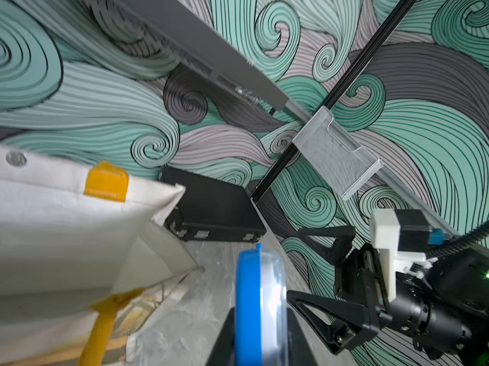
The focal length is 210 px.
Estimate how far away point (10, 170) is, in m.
0.194
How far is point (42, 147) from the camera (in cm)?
43.1
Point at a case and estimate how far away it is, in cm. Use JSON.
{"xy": [258, 312], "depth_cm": 6.9}
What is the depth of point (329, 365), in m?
0.535
